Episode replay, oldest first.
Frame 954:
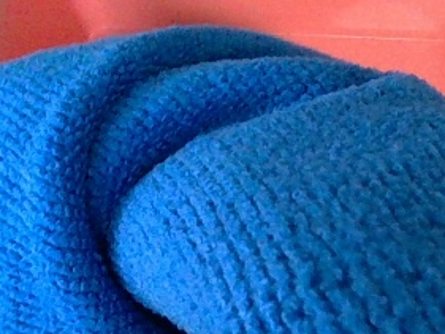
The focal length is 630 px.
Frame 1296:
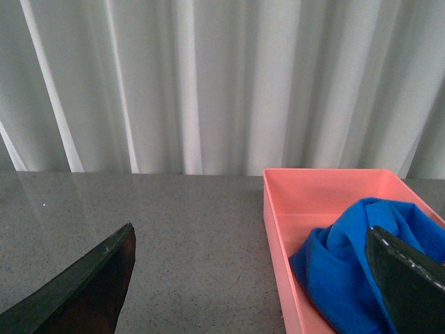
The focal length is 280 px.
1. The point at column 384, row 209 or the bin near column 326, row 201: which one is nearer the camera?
The point at column 384, row 209 is closest.
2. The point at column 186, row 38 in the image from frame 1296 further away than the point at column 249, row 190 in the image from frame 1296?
no
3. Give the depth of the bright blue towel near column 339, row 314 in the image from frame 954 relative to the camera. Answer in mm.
It's about 61 mm away.
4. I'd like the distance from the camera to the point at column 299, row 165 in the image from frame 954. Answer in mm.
It's roughly 69 mm from the lens.
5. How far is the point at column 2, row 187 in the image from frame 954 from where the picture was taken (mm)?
Maybe 84 mm.
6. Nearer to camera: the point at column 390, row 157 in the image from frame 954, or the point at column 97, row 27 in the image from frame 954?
The closer one is the point at column 390, row 157 in the image from frame 954.
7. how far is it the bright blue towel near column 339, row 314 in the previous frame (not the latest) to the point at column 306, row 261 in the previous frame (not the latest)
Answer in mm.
Around 6 mm.
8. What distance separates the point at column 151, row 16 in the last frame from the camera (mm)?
It's about 566 mm away.
